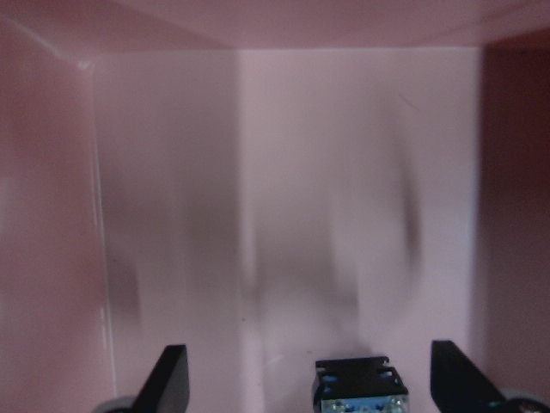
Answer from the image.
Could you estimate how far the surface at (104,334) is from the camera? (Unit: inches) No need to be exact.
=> 6 in
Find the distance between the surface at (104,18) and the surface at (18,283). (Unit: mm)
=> 89 mm
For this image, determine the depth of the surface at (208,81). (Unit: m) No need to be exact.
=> 0.16 m
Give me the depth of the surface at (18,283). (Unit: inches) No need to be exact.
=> 5 in
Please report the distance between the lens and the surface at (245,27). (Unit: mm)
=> 138 mm
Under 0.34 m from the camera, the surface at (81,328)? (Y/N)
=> Y
